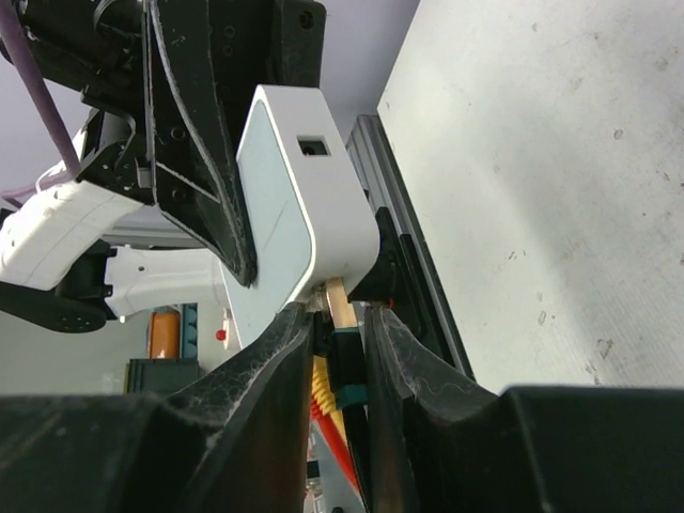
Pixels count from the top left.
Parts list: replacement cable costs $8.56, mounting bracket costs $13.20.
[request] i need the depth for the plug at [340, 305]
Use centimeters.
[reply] Roughly 13.9 cm
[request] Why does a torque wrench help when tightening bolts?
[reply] It lets you tighten a bolt to a set torque, so it is neither too loose nor too tight.
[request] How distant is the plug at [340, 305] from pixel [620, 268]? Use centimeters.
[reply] Roughly 24.4 cm
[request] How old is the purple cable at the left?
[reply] The photo can't show how old the purple cable is.
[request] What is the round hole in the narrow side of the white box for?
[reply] The hole visible in the narrow side of the white box is rectangular, not round, and its purpose isn't clear.
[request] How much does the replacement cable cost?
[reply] $8.56
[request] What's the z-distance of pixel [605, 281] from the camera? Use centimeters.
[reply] Roughly 31.0 cm
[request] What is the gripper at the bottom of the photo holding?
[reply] A thin black piece with a tan tip
